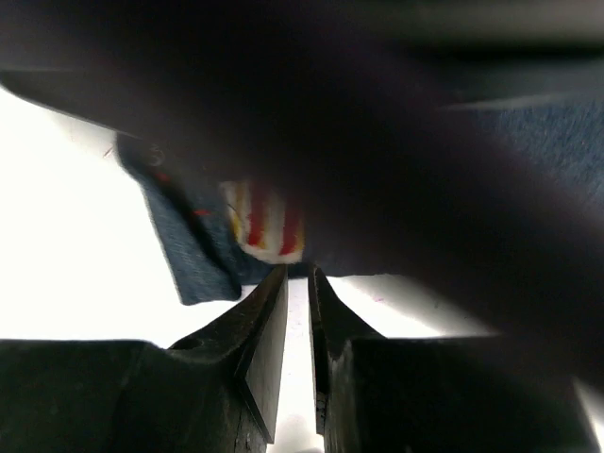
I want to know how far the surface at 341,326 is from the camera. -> 85 mm
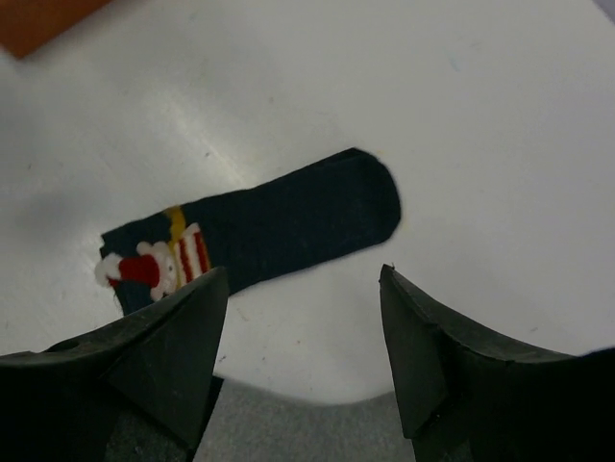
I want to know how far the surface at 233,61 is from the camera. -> 347 mm
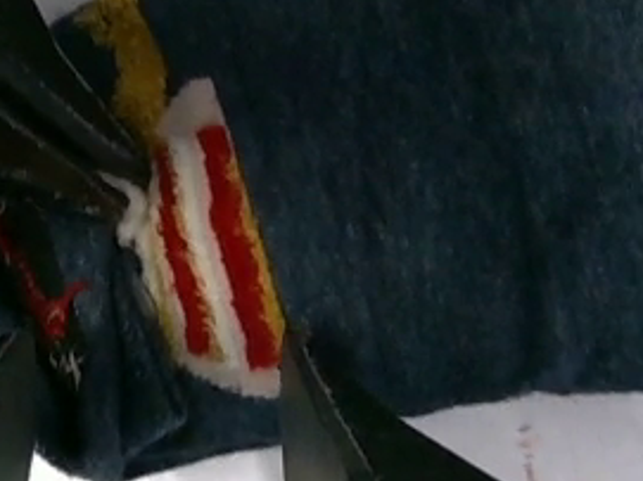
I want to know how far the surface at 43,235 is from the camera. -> 159 mm
